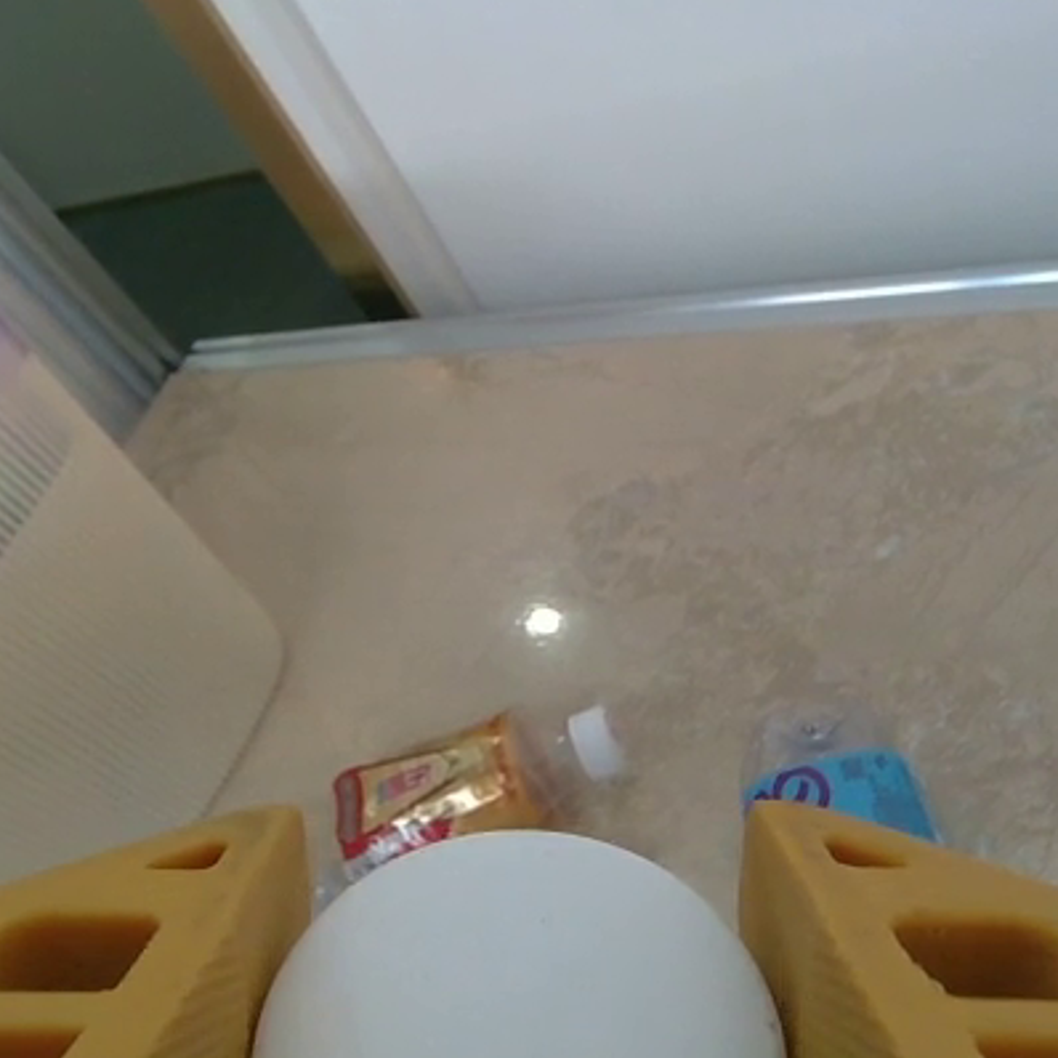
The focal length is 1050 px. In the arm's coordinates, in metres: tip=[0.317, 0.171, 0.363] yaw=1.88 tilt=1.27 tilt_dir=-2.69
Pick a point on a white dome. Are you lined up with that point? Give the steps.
White dome: pixel (517, 974)
Spot straight below the gripper: (527, 852)
Offset right in the picture: about 0.003 m
Offset up in the picture: about -0.014 m
Picture right, in the arm's axes = (cos(yaw), sin(yaw)) = (cos(1.88), sin(1.88)) = (-0.304, 0.953)
Picture up, in the arm's axes = (-sin(yaw), cos(yaw)) = (-0.953, -0.304)
Move = offset right * picture right + offset up * picture up = 0.003 * (-0.304, 0.953) + (-0.014) * (-0.953, -0.304) = (0.012, 0.007) m
Goal = tip + move = (0.317, 0.171) + (0.012, 0.007) = (0.329, 0.178) m
Length of the move = sqrt(0.012^2 + 0.007^2) = 0.014 m
Lined up (within 0.02 m)? 0.014 < 0.02, so yes
